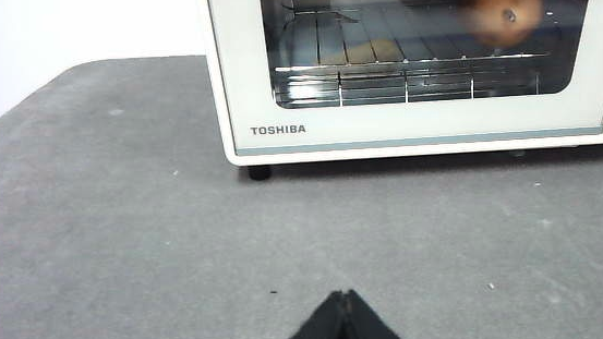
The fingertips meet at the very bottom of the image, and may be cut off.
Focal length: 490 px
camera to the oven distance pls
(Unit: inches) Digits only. 14.3
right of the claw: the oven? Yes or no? Yes
